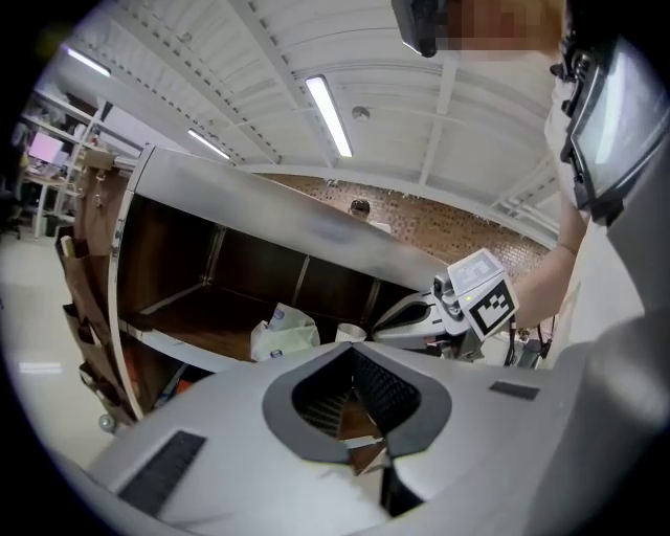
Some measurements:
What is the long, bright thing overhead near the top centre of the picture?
A ceiling light
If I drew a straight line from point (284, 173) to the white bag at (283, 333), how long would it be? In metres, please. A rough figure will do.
3.30
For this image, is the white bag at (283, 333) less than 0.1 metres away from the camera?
no
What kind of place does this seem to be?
An indoor workshop or lab
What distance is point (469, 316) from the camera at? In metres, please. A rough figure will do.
0.13
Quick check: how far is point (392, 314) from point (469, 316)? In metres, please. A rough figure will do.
0.11
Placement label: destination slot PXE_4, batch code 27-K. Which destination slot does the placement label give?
PXE_4
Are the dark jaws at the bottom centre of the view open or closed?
Open
